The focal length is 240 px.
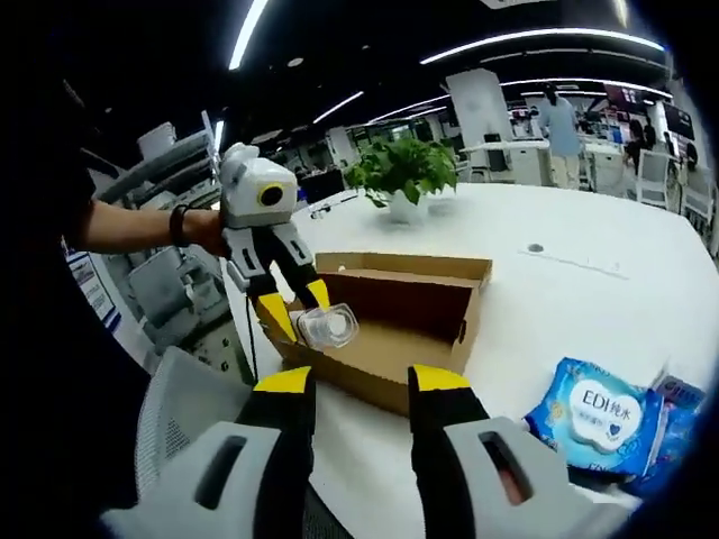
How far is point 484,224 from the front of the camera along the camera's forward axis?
0.620 meters

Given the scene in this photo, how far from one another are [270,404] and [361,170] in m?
0.753

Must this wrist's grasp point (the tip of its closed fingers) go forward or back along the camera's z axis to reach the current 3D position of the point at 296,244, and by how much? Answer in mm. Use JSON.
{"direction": "forward", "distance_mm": 119}

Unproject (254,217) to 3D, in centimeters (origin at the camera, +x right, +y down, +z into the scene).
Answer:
(-10.6, -4.8, 21.7)

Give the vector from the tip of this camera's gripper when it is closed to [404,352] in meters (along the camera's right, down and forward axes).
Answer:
(0.054, 0.072, 0.202)

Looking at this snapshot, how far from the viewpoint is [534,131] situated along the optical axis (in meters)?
3.251

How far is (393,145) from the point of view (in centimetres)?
62.8

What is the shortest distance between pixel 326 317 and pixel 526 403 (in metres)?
0.251

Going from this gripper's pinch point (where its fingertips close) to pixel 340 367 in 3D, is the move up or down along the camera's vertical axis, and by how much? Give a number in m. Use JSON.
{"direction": "down", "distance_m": 0.060}

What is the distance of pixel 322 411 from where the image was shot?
0.277m

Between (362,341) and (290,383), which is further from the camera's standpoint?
(362,341)

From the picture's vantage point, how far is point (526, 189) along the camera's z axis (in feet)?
2.537

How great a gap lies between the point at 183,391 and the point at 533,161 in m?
3.398

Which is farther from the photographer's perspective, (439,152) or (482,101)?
(482,101)

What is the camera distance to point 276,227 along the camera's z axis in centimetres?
24.4

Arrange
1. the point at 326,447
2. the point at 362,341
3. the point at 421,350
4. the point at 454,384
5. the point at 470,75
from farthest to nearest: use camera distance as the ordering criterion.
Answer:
the point at 470,75, the point at 362,341, the point at 421,350, the point at 326,447, the point at 454,384

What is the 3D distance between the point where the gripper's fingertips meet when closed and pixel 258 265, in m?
0.144

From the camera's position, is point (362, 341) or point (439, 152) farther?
point (439, 152)

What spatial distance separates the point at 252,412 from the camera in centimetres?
6.7

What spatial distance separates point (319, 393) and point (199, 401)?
0.177 m

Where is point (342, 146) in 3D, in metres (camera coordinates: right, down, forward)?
(-0.469, -3.035, 5.498)

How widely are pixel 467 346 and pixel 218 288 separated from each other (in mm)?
2595

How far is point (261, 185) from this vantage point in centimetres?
19.7

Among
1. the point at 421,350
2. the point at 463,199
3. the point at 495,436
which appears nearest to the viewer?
the point at 495,436

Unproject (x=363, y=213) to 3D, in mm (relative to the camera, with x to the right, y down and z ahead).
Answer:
(13, -240, 1084)

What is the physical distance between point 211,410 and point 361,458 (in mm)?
207

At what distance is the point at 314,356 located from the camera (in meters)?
0.282
